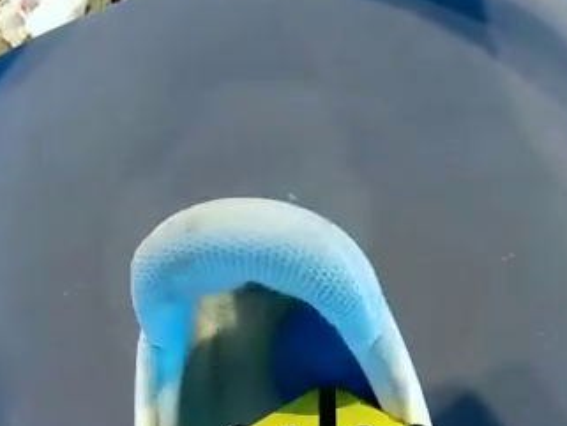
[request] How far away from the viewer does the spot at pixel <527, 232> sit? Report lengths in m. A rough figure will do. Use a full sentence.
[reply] The depth of the spot at pixel <527, 232> is 0.18 m.
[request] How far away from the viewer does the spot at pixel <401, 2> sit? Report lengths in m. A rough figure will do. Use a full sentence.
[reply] The depth of the spot at pixel <401, 2> is 0.26 m.
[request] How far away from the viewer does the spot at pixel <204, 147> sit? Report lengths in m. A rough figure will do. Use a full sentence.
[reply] The depth of the spot at pixel <204, 147> is 0.21 m.
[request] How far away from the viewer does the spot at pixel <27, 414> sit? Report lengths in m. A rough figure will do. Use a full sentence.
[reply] The depth of the spot at pixel <27, 414> is 0.15 m.
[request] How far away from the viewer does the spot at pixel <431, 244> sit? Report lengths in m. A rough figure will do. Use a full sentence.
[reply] The depth of the spot at pixel <431, 244> is 0.18 m.
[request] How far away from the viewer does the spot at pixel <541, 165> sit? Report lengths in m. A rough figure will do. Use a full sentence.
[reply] The depth of the spot at pixel <541, 165> is 0.20 m.
